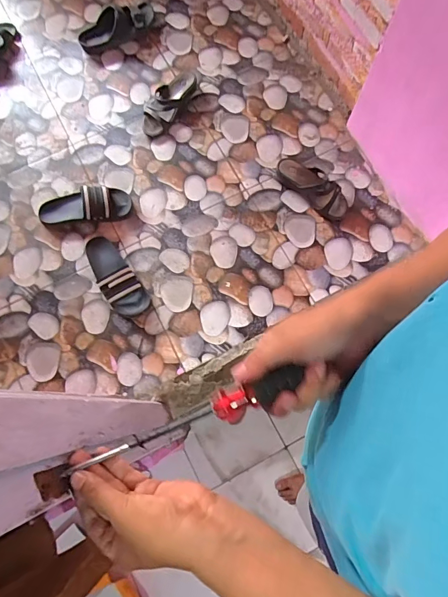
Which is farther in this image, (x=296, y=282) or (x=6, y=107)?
(x=6, y=107)

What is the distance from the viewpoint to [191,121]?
3.954 feet

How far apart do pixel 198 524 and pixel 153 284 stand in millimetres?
821

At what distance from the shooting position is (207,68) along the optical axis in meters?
1.256

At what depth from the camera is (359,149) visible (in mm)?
1151

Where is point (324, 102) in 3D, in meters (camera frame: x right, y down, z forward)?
(0.310, -0.602, 1.199)

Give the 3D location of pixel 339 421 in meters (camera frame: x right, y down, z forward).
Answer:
(0.103, 0.110, 0.349)

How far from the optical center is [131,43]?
127.3 centimetres

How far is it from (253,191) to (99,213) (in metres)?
0.446

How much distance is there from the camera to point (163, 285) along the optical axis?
1089mm

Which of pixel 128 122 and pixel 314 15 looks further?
pixel 128 122

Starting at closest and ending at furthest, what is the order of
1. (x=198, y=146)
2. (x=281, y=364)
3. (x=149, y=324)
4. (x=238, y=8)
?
1. (x=281, y=364)
2. (x=149, y=324)
3. (x=198, y=146)
4. (x=238, y=8)

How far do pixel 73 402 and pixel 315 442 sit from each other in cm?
26.6

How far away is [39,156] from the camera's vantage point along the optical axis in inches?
47.78

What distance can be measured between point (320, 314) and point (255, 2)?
4.502ft

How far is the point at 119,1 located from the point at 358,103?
0.923m

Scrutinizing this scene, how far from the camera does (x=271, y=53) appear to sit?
1239 mm

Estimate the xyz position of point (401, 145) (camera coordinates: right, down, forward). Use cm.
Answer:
(46.4, -40.0, 101.4)

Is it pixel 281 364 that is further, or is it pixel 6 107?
pixel 6 107

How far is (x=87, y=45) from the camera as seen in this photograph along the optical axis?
1.288 metres

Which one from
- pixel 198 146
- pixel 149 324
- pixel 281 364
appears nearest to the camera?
pixel 281 364

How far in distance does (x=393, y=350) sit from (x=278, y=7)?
1.313m

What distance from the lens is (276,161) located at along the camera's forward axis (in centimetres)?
116.7
